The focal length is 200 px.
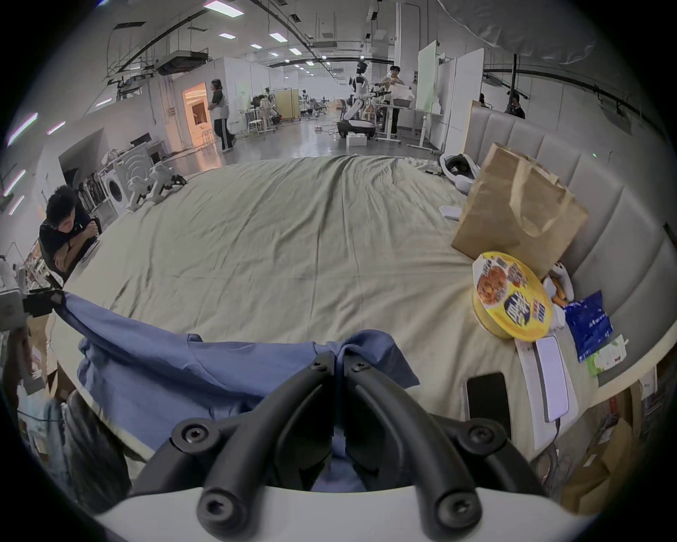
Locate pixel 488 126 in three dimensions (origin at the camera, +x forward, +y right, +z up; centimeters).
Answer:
(52.4, 61.7, 59.5)

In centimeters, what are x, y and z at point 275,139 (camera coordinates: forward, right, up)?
(371.2, -141.1, 294.1)

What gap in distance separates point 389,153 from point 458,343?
3.040 metres

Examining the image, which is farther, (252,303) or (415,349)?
(252,303)

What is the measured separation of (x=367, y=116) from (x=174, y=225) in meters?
4.068

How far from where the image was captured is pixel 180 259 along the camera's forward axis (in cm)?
38.3

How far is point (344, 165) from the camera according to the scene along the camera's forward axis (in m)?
0.743

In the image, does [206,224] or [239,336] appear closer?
[239,336]

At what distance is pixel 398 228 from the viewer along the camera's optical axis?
446 mm

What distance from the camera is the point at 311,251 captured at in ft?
1.299

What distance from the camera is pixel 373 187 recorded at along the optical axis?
595mm

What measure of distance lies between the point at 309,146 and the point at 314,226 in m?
3.370

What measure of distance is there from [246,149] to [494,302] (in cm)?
451.0

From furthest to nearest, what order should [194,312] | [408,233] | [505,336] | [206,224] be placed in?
[206,224] > [408,233] > [194,312] > [505,336]

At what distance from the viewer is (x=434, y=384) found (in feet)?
0.734

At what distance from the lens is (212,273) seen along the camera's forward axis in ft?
1.165

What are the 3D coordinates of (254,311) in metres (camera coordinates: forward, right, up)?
(0.302, -0.136, -0.065)

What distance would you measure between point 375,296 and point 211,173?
3.357 ft

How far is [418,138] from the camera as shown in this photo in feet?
11.472

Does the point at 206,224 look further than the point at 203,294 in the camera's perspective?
Yes

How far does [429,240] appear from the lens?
0.419 metres

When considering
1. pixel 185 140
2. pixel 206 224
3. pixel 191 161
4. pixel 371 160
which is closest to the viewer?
pixel 206 224

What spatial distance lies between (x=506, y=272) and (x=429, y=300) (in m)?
0.161
